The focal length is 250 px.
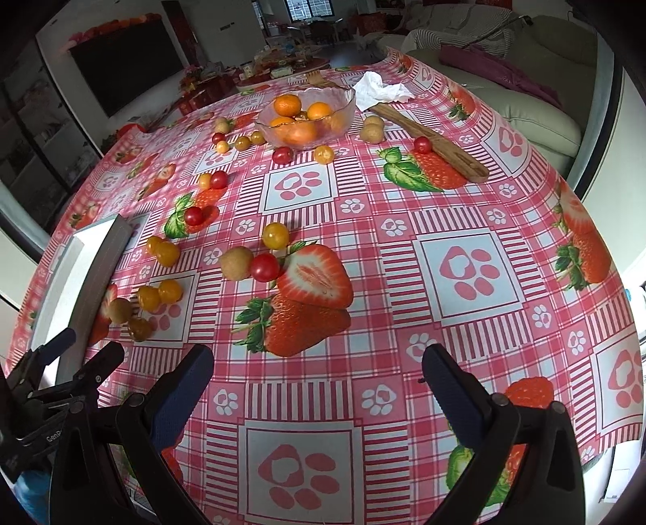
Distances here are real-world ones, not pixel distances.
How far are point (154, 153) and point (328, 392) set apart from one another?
618mm

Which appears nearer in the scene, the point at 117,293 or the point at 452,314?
the point at 452,314

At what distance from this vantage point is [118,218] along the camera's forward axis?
0.26 metres

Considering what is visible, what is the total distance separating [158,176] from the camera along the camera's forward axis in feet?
1.14

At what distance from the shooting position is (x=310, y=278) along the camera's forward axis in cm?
17.7

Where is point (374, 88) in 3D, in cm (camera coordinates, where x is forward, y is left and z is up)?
(28.0, -8.5, 27.4)

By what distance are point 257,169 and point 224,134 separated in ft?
0.47

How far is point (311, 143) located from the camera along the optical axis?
25.0 cm

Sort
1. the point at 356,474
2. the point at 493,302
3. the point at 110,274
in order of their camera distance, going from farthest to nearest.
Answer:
the point at 110,274 > the point at 493,302 > the point at 356,474

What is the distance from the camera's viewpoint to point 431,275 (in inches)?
6.25

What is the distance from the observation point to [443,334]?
13.7 cm

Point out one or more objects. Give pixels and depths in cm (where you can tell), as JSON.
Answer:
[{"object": "longan", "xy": [236, 263], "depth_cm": 17.4}, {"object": "tray", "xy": [95, 267]}, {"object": "glass bowl", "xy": [310, 139]}, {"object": "wooden board", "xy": [435, 139], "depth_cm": 22.5}]

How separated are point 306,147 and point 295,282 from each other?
16.9 cm

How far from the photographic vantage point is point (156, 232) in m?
0.26

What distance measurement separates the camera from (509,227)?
0.16m

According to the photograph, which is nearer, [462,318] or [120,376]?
[462,318]

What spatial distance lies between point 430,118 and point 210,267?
0.33m

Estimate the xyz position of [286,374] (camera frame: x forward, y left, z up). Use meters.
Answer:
(0.145, 0.019, -0.061)
